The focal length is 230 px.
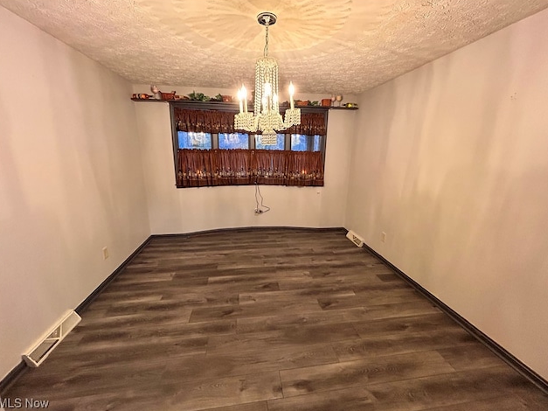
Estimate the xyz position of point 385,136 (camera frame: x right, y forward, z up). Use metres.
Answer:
(1.48, 3.02, 0.91)

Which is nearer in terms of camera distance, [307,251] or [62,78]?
[62,78]

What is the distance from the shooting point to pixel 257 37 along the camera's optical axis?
1.83 m

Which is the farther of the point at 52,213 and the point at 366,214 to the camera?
the point at 366,214

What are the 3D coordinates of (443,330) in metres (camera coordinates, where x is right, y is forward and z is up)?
(1.44, 1.93, -1.06)

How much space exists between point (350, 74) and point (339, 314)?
8.67 ft

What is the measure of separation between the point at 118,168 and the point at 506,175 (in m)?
3.76

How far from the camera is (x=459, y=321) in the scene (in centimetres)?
201

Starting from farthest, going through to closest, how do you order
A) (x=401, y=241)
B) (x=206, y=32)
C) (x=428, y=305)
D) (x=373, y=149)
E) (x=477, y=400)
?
(x=373, y=149), (x=401, y=241), (x=428, y=305), (x=206, y=32), (x=477, y=400)

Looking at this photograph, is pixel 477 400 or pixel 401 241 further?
pixel 401 241

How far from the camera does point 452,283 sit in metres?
2.09

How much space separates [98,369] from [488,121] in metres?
3.36

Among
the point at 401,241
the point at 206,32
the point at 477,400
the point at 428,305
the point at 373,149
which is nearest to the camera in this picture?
the point at 477,400

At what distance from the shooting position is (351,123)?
3.83 meters

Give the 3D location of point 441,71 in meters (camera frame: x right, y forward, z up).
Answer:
(1.59, 2.16, 1.27)

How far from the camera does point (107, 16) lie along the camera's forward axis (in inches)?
60.4

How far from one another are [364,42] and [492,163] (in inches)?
54.3

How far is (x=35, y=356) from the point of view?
160 cm

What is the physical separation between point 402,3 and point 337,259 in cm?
264

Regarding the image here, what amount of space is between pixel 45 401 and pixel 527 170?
3.35 meters

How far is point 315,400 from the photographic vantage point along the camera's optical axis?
1388 mm

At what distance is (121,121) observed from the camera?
2.91 m

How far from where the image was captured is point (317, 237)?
391 centimetres
